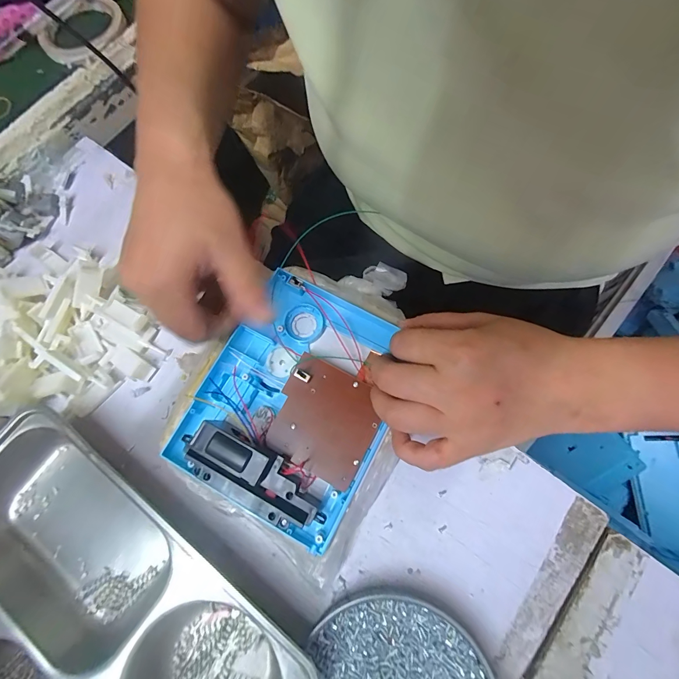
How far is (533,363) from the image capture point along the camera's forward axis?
19.5 cm

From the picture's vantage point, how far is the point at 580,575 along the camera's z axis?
0.251 m

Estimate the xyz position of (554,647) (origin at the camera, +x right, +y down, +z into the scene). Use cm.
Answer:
(14.7, 21.1, 23.7)

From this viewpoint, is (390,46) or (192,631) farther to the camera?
(192,631)

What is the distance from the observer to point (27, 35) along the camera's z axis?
390 millimetres

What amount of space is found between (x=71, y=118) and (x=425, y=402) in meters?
0.456

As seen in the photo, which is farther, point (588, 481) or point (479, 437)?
point (588, 481)

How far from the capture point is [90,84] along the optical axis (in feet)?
1.221

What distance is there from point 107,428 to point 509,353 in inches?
12.19

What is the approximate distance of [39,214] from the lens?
0.342m

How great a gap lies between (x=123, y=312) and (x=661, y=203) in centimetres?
37.4

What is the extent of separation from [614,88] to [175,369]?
1.083ft

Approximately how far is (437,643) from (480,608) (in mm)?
39

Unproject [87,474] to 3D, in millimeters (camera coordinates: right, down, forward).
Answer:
(-203, 109, 279)

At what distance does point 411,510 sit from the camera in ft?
0.876

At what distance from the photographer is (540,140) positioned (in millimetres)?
173

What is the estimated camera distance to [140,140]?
235 millimetres

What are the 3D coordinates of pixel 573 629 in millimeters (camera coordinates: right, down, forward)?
(162, 200, 239)

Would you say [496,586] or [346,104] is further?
[496,586]

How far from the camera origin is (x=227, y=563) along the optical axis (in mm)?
261

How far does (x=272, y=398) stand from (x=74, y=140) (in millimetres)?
363

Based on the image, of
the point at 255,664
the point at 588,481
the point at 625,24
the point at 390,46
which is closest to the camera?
the point at 625,24

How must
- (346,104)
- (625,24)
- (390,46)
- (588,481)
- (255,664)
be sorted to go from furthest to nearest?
(588,481) → (255,664) → (346,104) → (390,46) → (625,24)
